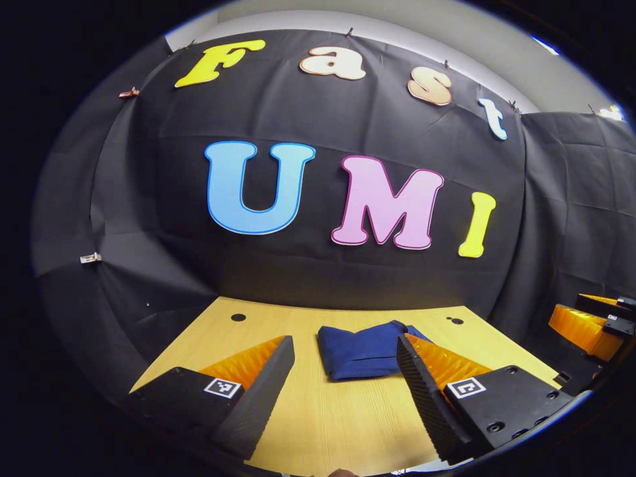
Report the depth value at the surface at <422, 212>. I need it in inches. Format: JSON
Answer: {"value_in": 25.1}
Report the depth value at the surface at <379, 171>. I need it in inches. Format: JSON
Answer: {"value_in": 23.9}
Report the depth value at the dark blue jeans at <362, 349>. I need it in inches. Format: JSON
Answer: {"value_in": 19.8}
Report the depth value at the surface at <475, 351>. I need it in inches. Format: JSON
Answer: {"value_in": 18.7}
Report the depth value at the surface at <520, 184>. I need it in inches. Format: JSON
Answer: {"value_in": 23.6}
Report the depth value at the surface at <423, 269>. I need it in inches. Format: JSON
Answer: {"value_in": 27.9}
